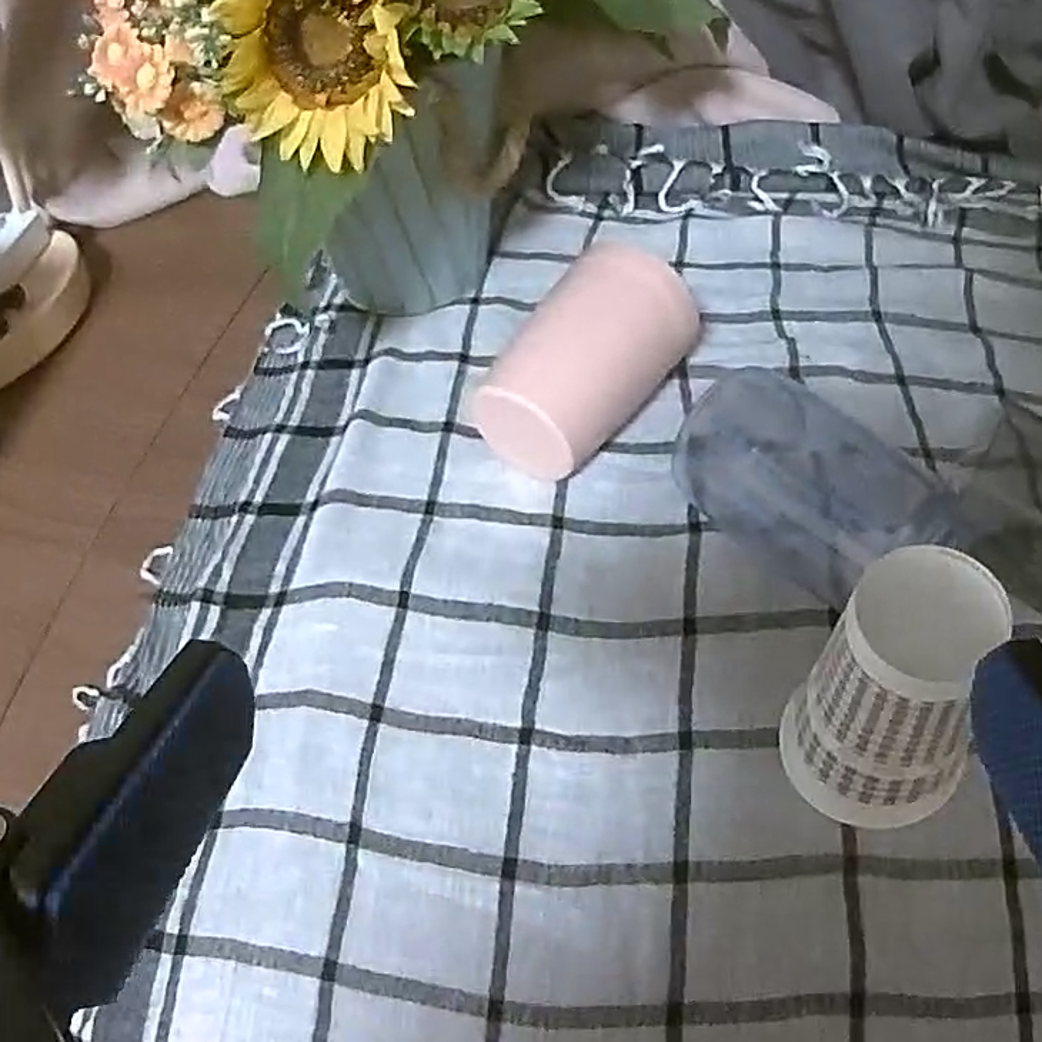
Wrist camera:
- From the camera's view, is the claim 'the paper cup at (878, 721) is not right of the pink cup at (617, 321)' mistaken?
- yes
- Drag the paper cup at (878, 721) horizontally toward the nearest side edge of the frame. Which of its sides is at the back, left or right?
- left
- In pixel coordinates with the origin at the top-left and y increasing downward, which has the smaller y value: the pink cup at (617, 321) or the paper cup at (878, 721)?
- the pink cup
